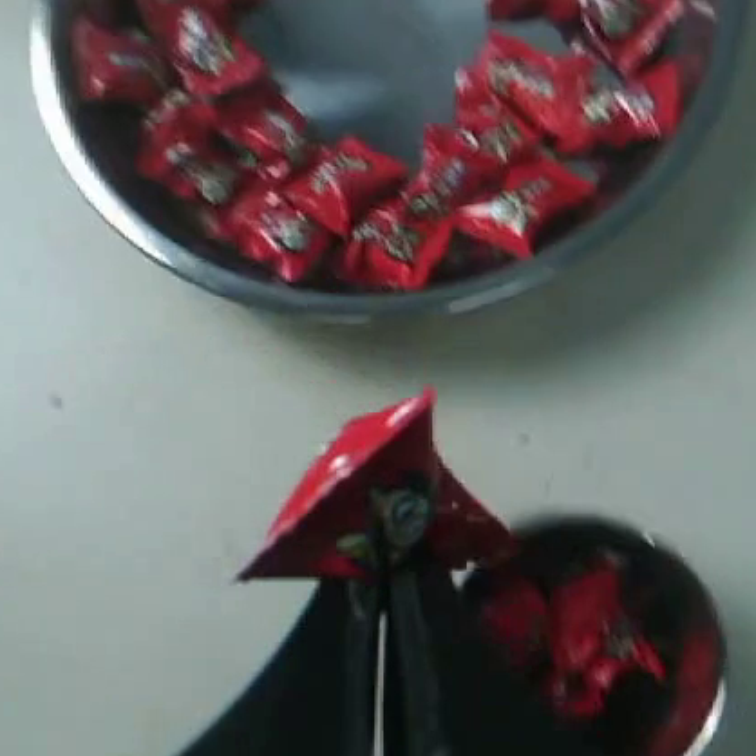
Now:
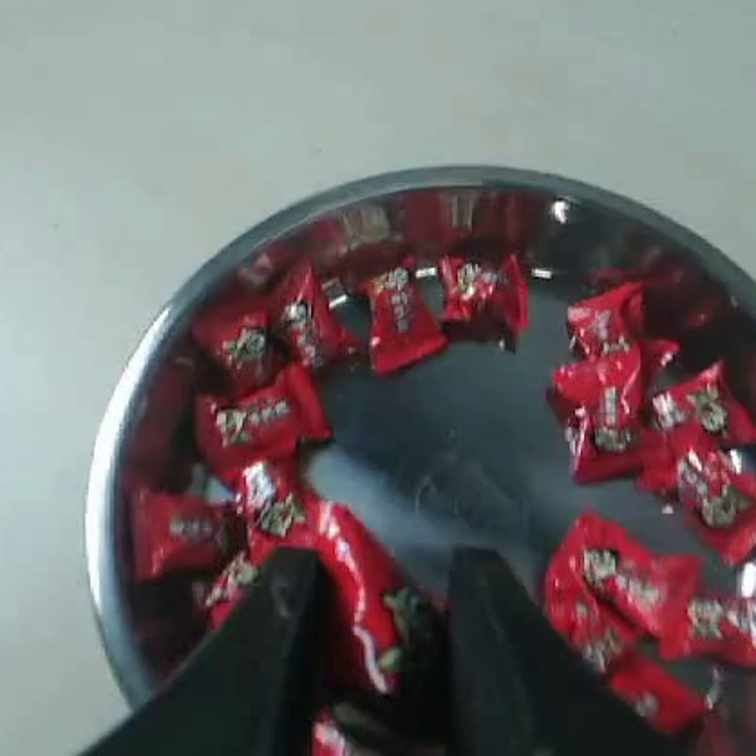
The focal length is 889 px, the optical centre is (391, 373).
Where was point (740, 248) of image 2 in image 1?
out of view
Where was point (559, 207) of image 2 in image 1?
out of view
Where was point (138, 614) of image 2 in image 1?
[84, 122]
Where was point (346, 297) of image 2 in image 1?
out of view
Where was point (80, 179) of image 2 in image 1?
out of view
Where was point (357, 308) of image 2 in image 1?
out of view
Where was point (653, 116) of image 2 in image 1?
out of view
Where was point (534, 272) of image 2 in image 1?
out of view
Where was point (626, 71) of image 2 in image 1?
out of view
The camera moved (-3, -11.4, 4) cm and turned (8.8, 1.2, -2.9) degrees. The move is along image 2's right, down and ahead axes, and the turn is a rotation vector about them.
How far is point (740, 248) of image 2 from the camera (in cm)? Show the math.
Same point in image 1: out of view, so can't triangulate
Depth ~ 33.9 cm
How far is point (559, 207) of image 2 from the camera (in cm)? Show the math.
Same point in image 1: out of view, so can't triangulate
Depth ~ 30.6 cm
